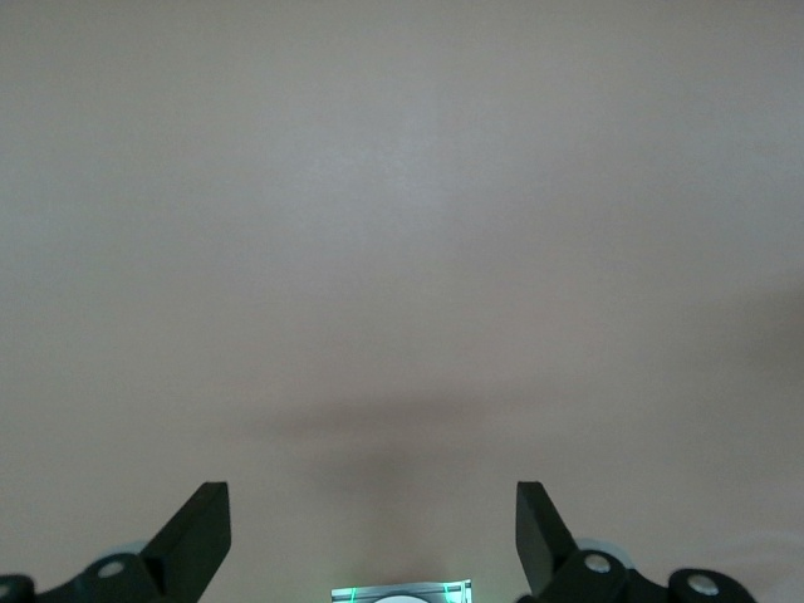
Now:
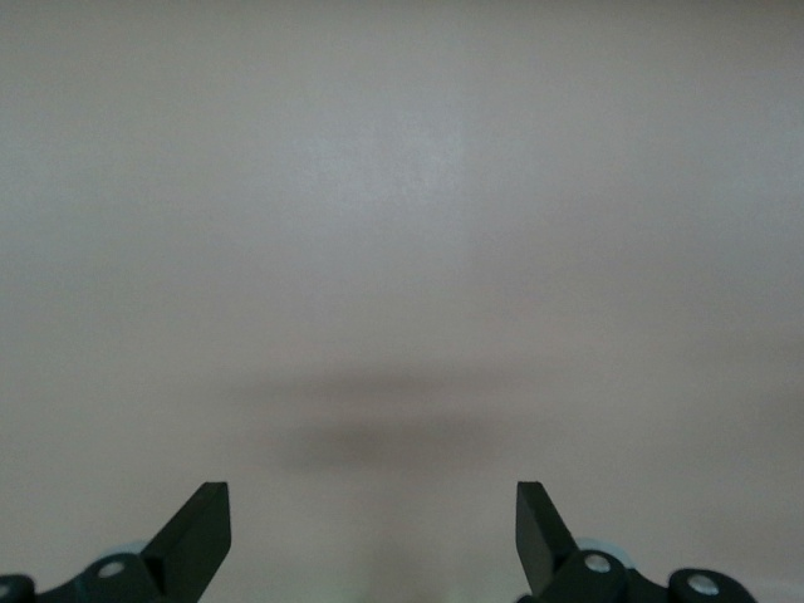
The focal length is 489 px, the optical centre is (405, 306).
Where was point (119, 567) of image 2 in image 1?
on the gripper
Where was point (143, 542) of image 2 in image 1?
on the gripper
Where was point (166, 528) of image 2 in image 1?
on the gripper
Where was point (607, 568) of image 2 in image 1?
on the gripper
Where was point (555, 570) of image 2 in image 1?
on the gripper
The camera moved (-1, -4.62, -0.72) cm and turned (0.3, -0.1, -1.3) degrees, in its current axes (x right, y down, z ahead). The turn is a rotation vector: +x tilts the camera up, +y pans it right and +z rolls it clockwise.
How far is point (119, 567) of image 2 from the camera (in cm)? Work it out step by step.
In image 1: it moves with the camera, so can't triangulate
Estimated depth ≈ 10.5 cm
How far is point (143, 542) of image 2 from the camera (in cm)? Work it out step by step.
In image 1: it moves with the camera, so can't triangulate
Estimated depth ≈ 61.5 cm
